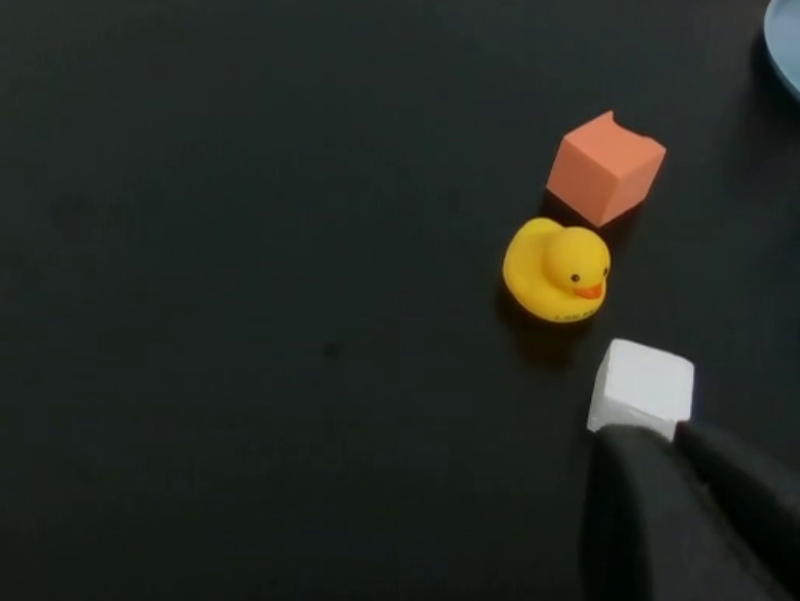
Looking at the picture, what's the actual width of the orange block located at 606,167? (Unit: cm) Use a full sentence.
Measured across, the orange block located at 606,167 comes to 5.7 cm.
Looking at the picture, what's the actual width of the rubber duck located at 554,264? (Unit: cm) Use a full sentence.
Measured across, the rubber duck located at 554,264 comes to 5.1 cm.
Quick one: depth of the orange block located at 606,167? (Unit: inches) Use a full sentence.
The camera sees the orange block located at 606,167 at a depth of 19.9 in.
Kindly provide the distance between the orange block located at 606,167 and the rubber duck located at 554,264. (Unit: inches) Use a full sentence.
Measured point to point, the orange block located at 606,167 and the rubber duck located at 554,264 are 3.0 in apart.
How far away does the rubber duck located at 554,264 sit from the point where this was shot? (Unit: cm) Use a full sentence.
The rubber duck located at 554,264 is at a depth of 46.2 cm.
